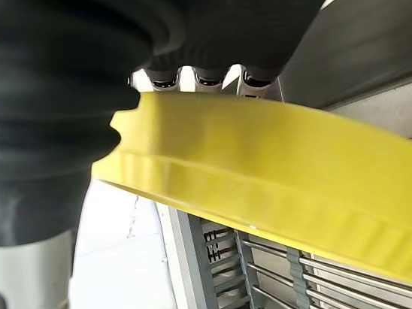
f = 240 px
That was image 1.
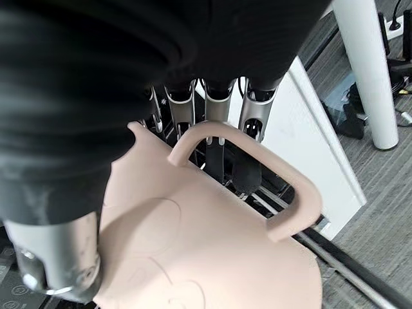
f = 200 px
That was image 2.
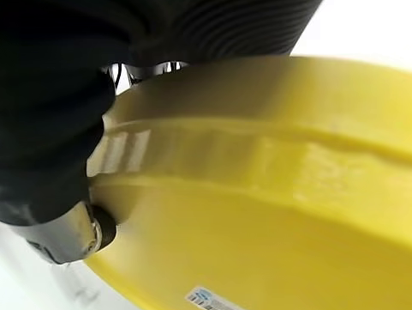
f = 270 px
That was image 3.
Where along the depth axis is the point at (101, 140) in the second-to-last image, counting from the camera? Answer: roughly 0.055 metres
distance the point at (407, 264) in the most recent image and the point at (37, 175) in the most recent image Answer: roughly 0.101 metres
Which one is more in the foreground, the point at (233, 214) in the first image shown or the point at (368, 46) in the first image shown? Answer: the point at (233, 214) in the first image shown
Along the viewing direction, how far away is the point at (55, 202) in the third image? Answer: roughly 0.073 metres
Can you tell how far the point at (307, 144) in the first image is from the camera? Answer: roughly 0.094 metres
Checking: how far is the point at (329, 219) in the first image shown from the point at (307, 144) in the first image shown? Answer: roughly 0.029 metres
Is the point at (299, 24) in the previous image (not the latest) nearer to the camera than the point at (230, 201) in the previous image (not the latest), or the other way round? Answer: the point at (299, 24) in the previous image (not the latest)
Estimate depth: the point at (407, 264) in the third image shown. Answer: roughly 0.080 metres
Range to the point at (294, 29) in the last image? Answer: roughly 0.086 metres
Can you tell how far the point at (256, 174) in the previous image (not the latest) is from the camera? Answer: roughly 0.110 metres
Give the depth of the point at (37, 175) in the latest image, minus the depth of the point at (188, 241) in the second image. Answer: -0.039 metres
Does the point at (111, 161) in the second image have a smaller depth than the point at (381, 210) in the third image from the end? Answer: yes
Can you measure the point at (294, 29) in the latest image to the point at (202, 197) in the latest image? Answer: roughly 0.056 metres
